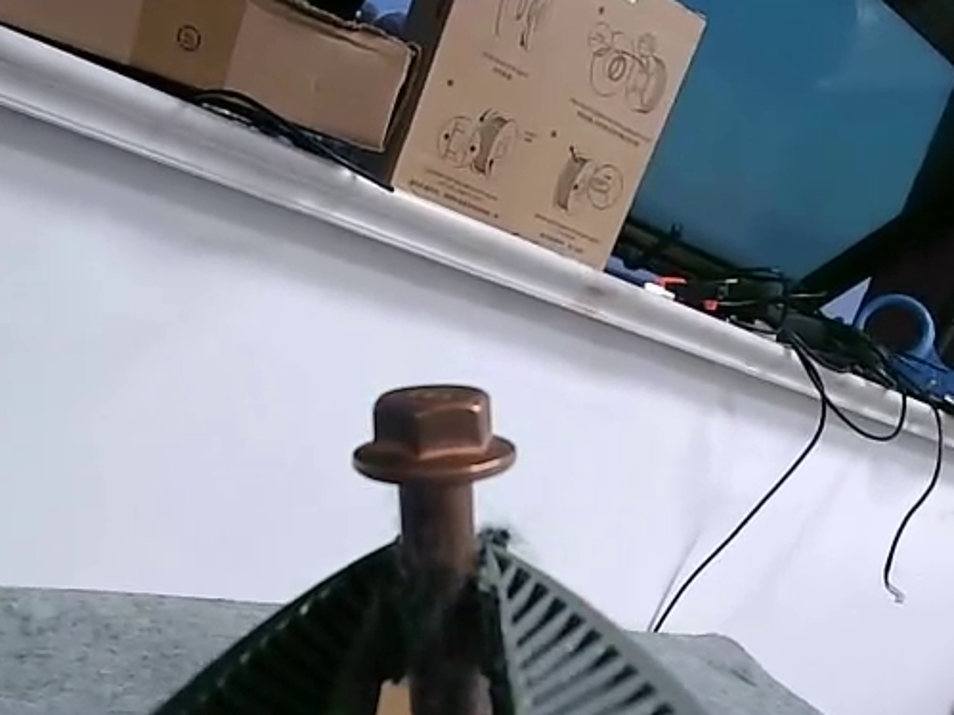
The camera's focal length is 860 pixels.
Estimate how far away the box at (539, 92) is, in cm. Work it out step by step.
Real size ≈ 17.4 cm
Edges: (416, 43), (656, 140)
Size in pixels = sqrt((656 - 416)^2 + (140 - 43)^2) = 259 px
Depth = focal length * real size / size in pixels = 860 * 17.4 / 259 = 57.8 cm
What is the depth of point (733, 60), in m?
0.891
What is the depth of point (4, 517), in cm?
45.3
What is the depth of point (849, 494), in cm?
80.1
